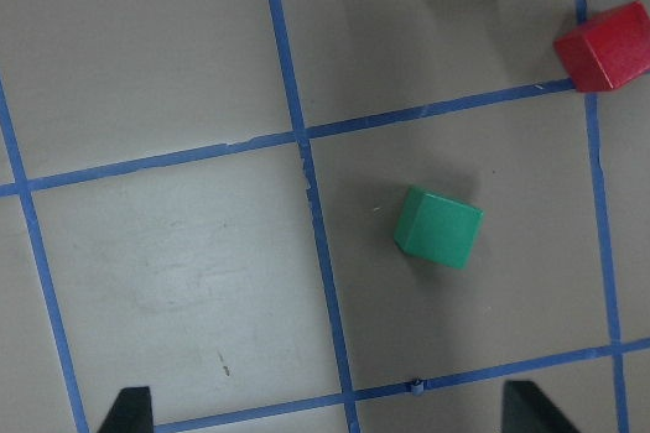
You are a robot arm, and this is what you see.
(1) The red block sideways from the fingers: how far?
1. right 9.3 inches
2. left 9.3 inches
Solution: 1
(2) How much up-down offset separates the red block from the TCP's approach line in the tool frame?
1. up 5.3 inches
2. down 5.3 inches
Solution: 1
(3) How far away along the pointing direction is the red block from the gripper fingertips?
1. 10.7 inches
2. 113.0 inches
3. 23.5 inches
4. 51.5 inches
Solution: 1
